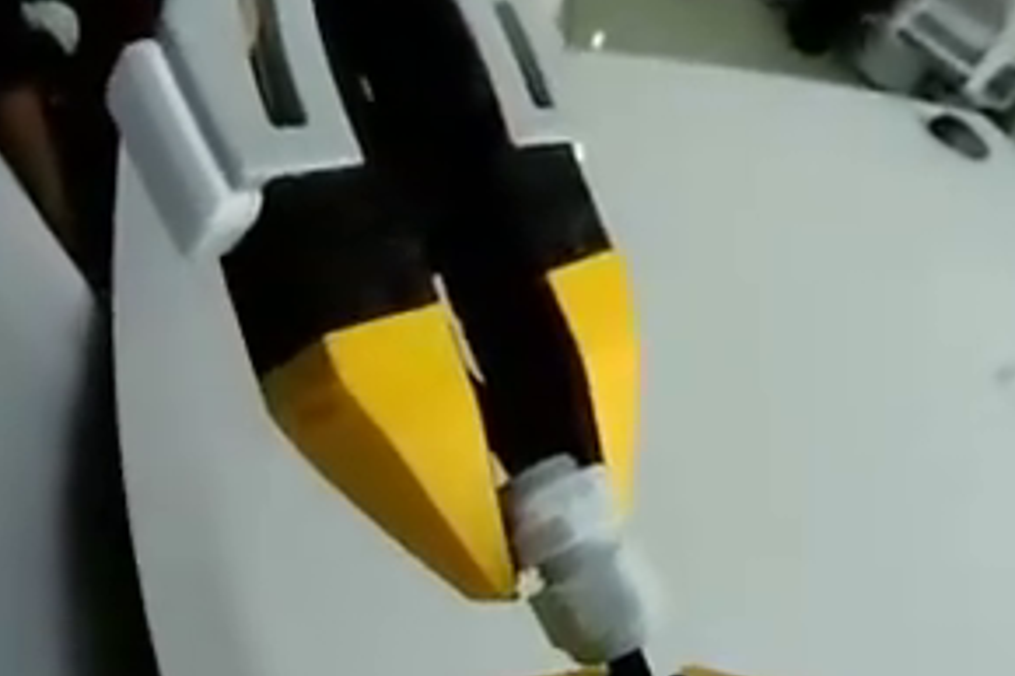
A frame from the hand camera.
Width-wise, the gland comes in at 0.6 inches.
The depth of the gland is 4.2 inches.
